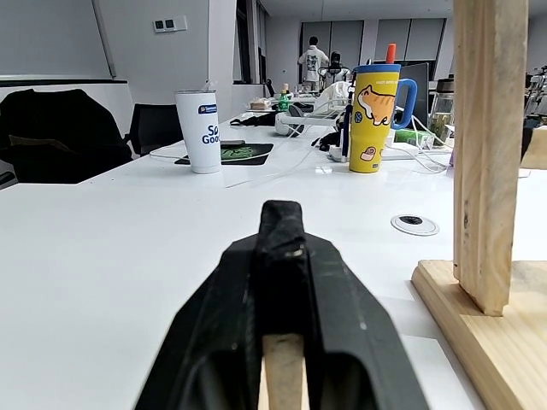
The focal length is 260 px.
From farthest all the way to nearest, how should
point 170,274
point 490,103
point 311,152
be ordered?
point 311,152 > point 170,274 > point 490,103

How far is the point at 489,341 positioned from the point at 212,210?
356mm

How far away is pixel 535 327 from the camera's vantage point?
17.2cm

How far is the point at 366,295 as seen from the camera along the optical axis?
64mm

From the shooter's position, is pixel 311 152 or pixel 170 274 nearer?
pixel 170 274

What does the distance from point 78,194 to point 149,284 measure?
13.82 inches

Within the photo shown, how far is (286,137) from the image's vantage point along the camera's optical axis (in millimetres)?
1030

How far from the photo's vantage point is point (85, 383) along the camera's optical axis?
168 mm

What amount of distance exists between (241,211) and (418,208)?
27.6 cm

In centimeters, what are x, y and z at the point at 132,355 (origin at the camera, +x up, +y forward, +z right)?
(-9.5, 18.7, -10.6)

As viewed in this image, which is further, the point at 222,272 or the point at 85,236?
the point at 85,236

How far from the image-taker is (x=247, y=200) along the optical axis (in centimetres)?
44.6

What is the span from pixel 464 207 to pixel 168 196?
0.437 m

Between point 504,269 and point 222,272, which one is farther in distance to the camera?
point 504,269

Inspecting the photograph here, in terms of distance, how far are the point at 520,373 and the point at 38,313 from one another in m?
0.354

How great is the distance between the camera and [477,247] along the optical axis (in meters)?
0.173

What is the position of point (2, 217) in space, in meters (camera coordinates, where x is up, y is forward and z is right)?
(0.010, 0.392, -0.424)

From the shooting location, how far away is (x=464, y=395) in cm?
15.8

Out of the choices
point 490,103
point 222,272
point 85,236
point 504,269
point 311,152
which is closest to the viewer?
point 222,272

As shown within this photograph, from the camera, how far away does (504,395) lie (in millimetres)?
139

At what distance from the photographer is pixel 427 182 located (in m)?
0.522

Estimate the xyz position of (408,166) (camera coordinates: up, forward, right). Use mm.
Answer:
(137, 624, 310)

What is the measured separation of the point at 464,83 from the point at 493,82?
2.2 centimetres
